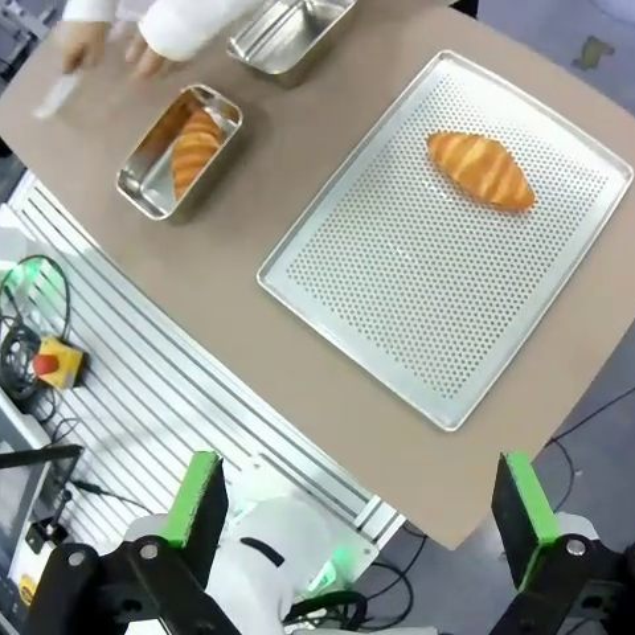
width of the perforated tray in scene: 31.0 cm
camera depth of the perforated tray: 56.2 cm
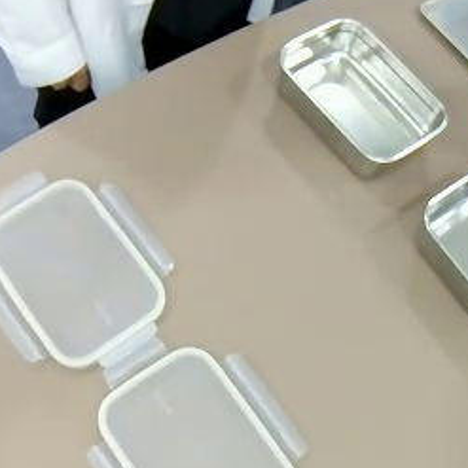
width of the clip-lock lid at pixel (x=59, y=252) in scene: 13.1 cm
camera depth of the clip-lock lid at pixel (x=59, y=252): 66.9 cm
